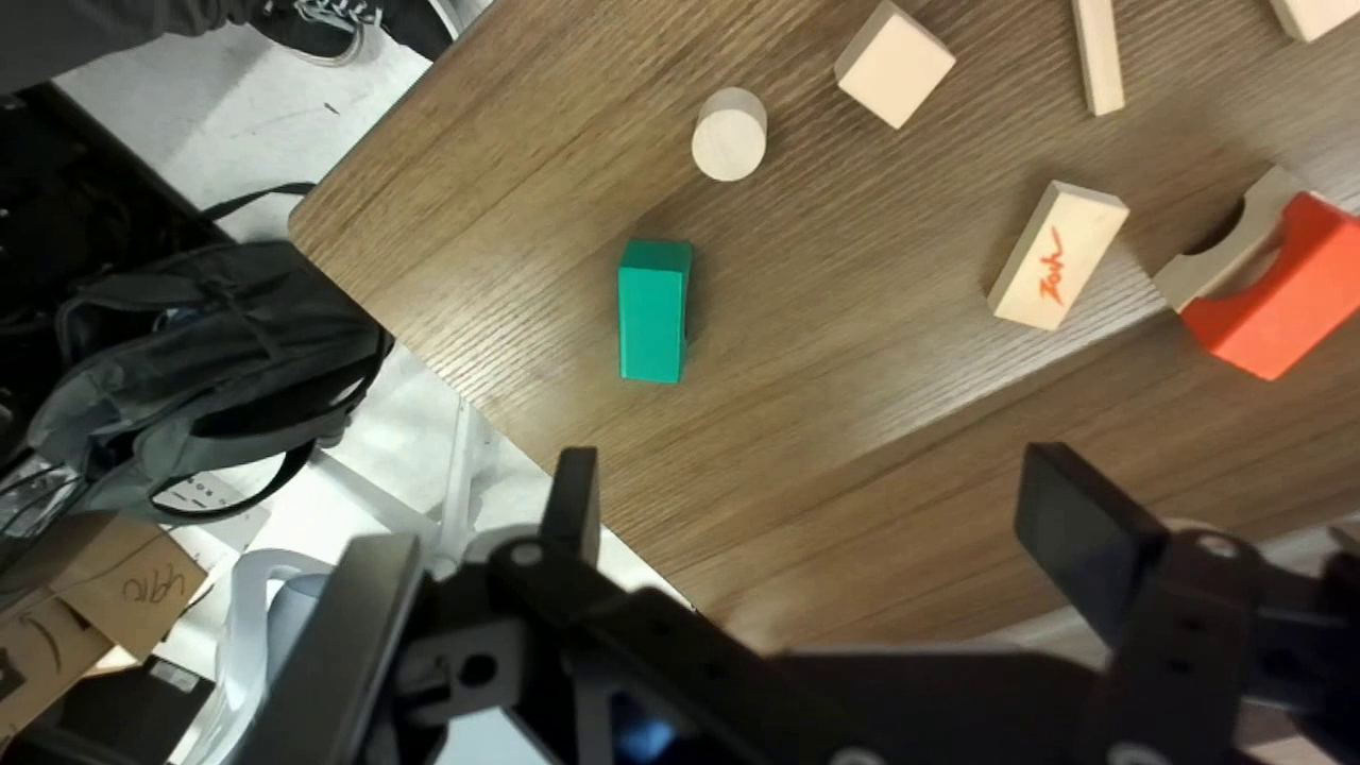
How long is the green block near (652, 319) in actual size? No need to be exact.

It's about 66 millimetres long.

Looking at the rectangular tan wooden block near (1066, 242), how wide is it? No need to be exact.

About 35 millimetres across.

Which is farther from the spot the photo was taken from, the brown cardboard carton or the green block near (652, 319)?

I think the brown cardboard carton.

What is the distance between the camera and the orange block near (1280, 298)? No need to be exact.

That's 282 millimetres.

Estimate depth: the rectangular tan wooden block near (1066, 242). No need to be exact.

It's about 324 millimetres away.

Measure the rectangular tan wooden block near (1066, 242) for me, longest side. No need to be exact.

My estimate is 62 millimetres.

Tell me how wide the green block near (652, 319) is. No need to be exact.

About 31 millimetres.

